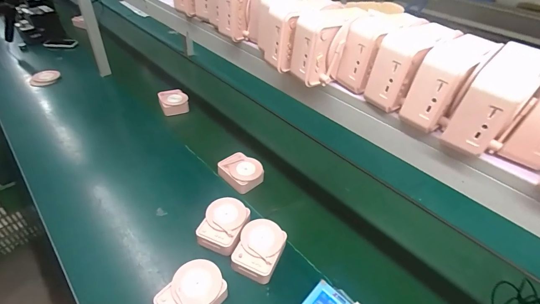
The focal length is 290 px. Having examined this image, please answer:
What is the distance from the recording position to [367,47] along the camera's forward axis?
0.391 m

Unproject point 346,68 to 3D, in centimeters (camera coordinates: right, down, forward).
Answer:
(11.4, -12.4, 43.0)

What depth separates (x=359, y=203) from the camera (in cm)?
91.1

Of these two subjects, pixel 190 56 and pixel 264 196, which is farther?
pixel 190 56

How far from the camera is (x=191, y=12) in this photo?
652 mm

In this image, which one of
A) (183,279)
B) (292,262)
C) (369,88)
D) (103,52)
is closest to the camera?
(369,88)

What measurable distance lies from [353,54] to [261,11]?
0.190m

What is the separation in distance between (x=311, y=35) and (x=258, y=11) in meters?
0.158

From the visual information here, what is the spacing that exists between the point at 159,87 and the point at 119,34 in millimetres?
658

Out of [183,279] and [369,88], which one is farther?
[183,279]

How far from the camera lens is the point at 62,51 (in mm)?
1542

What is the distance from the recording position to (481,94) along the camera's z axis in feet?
0.956

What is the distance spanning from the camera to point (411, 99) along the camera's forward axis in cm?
36.0

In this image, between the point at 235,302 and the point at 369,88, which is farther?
the point at 235,302

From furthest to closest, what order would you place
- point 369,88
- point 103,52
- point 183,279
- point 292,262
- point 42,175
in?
point 42,175, point 103,52, point 292,262, point 183,279, point 369,88

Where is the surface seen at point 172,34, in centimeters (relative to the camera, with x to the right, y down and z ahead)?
(-55.8, -67.1, 164.3)

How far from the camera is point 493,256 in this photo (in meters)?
0.708

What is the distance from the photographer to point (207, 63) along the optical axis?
1.492m

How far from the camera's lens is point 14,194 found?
1.288 m

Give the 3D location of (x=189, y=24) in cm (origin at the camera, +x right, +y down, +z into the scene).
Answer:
(-19.3, -30.7, 69.3)

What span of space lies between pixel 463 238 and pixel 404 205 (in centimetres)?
16.3

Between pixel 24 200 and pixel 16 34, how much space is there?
850 mm

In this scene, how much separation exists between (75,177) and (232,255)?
1.285 meters
